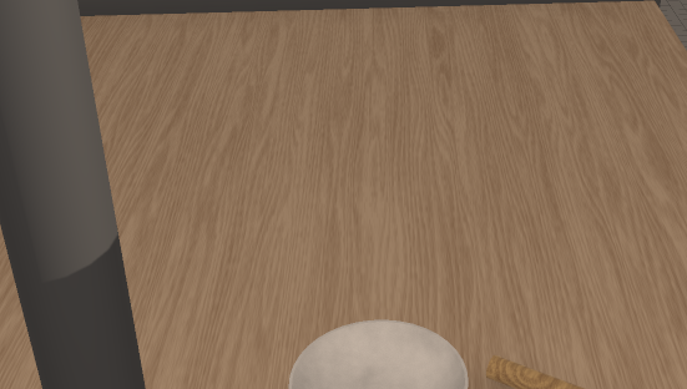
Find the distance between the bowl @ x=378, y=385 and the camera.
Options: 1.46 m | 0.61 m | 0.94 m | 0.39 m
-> 0.94 m
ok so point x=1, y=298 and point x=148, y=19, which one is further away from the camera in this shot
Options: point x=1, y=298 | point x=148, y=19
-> point x=148, y=19
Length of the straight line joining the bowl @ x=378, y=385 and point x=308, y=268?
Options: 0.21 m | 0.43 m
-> 0.21 m
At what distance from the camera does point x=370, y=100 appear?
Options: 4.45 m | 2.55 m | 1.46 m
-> 1.46 m
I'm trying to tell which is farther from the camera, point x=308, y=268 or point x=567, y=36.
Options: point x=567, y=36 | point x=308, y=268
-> point x=567, y=36
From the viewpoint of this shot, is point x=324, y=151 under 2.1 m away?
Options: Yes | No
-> Yes
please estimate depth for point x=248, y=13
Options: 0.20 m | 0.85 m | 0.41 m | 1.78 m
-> 1.78 m
